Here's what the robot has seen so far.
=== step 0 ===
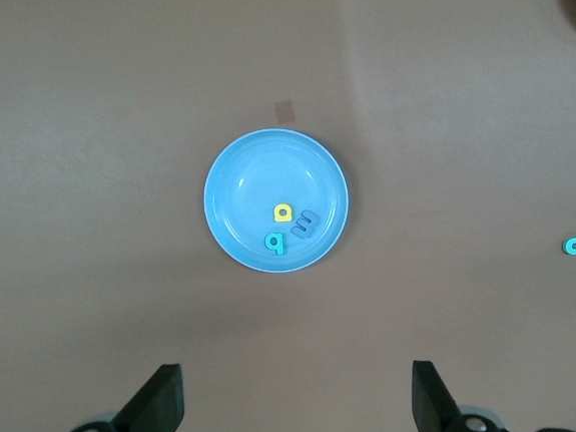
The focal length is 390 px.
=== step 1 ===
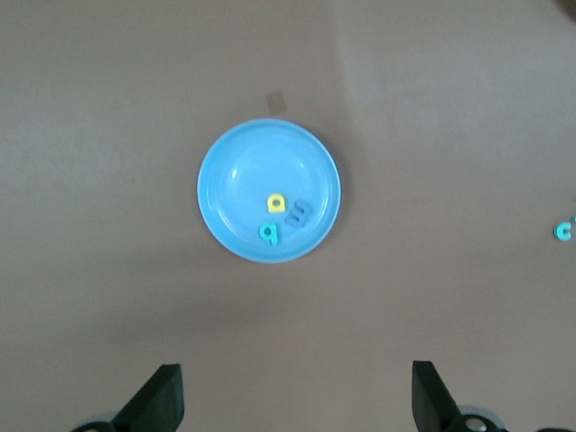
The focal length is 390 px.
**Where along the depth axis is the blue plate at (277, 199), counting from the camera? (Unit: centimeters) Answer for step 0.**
around 55.0 centimetres

